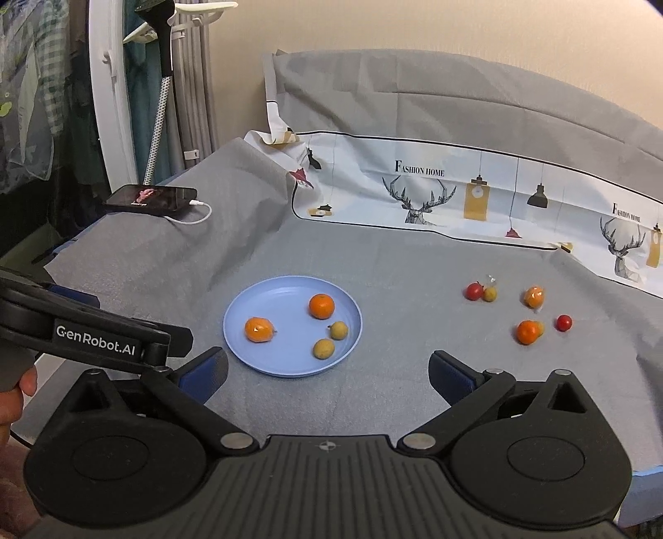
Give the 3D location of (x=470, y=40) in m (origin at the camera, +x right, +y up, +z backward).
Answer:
(0.407, 0.685, -0.628)

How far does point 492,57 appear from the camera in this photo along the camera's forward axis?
633 mm

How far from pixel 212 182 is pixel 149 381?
513 mm

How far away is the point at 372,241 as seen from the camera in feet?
2.15

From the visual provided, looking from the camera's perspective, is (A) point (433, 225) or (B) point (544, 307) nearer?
(B) point (544, 307)

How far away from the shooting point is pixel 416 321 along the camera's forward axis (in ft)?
1.55

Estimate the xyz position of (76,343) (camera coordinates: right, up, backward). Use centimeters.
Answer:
(-10.0, -2.6, -9.0)

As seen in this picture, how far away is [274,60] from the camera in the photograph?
0.71 metres

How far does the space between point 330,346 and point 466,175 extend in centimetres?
56.0

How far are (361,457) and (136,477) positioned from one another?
0.142ft

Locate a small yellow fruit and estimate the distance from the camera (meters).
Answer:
(490, 293), 0.497 meters

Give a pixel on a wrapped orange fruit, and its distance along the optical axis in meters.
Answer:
(533, 297), 0.475 meters

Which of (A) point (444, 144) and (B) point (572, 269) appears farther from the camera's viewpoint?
(A) point (444, 144)

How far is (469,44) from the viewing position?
0.64 metres

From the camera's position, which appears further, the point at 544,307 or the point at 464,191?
the point at 464,191

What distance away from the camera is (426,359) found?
1.346 ft

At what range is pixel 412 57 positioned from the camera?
2.011 feet

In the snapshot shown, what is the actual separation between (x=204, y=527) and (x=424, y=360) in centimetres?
41.3

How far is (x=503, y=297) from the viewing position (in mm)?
510
